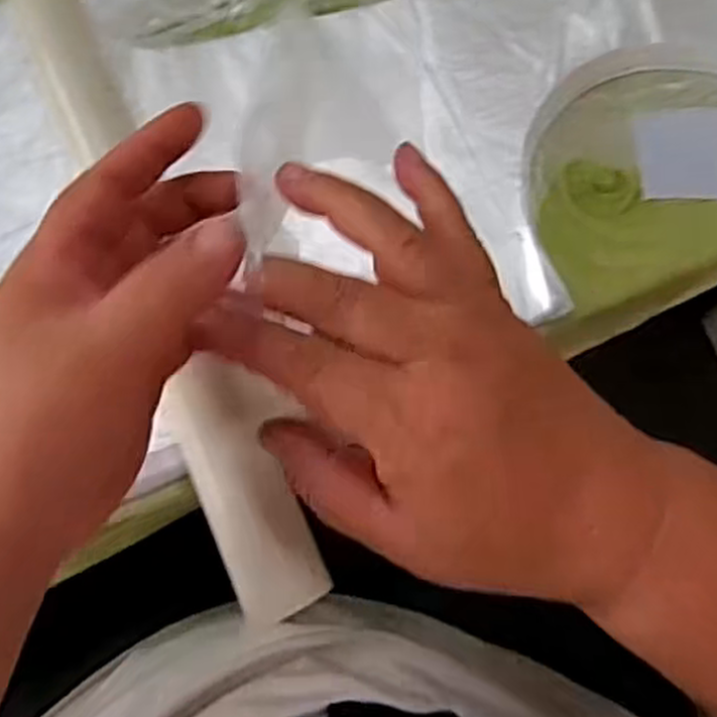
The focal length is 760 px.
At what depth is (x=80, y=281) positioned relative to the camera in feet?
0.805

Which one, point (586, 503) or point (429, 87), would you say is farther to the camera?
point (429, 87)

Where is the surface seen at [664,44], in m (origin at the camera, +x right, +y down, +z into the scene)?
(0.178, -0.187, 0.431)

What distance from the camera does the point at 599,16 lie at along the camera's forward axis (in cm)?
42.4

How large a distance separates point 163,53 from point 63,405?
0.274 m

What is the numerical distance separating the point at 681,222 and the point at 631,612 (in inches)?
9.32

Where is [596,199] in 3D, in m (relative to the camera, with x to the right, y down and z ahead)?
(0.132, -0.095, 0.430)

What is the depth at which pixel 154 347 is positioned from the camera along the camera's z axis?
0.752 ft

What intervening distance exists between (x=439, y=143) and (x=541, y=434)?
0.218 metres

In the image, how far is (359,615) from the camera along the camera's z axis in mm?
437

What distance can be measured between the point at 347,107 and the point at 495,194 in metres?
0.101

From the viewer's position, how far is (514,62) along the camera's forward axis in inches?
16.76

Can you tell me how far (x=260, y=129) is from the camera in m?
0.265

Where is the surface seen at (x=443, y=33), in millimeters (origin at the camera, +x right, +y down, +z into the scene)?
(51, -197, 430)

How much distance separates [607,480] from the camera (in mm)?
259

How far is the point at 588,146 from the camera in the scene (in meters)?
0.435

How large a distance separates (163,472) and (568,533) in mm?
201

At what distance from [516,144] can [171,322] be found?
26.0 centimetres

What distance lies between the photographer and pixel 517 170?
0.411 meters
